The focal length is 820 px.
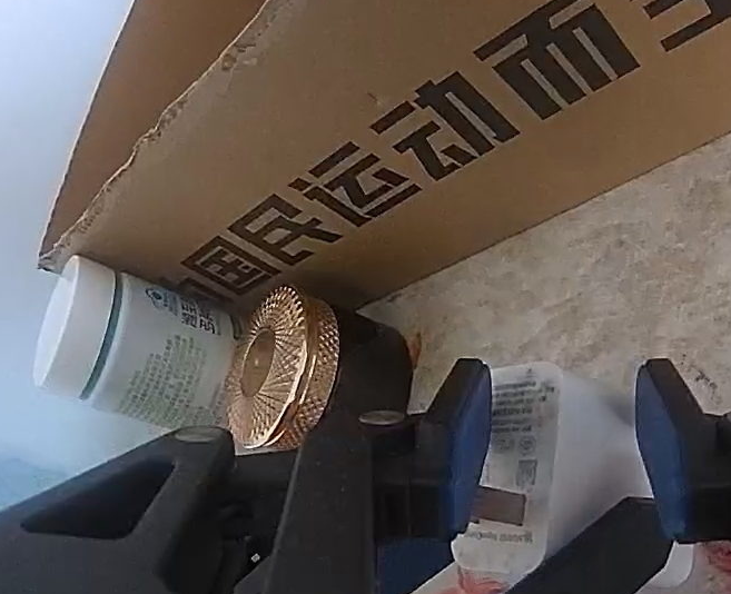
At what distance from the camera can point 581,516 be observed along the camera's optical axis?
13.8 centimetres

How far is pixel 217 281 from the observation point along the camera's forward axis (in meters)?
0.320

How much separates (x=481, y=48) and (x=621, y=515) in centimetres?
10.5

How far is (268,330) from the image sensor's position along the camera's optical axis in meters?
0.289

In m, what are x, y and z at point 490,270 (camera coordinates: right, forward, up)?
(0.041, 0.272, 0.009)

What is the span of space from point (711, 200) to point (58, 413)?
86.3 cm

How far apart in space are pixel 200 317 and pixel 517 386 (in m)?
0.192

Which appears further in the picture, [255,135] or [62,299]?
[62,299]

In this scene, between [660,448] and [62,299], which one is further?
[62,299]

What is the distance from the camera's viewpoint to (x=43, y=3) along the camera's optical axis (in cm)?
99.5

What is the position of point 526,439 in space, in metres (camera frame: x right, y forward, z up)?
(0.028, 0.144, -0.025)

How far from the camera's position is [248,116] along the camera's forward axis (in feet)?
0.706

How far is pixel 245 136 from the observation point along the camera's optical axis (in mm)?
224

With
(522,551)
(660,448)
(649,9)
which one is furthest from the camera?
(649,9)

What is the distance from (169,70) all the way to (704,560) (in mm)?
338

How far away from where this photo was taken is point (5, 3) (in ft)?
3.158

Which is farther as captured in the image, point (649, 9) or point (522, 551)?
point (649, 9)

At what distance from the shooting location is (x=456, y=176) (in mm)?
233

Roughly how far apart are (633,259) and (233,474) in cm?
15.5

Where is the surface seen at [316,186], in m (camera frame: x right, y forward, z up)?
(-0.015, 0.246, 0.032)

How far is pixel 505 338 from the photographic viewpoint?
253 mm

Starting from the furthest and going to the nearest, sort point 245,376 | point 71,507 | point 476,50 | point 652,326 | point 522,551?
point 245,376, point 652,326, point 476,50, point 522,551, point 71,507

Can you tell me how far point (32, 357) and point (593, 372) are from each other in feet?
2.726
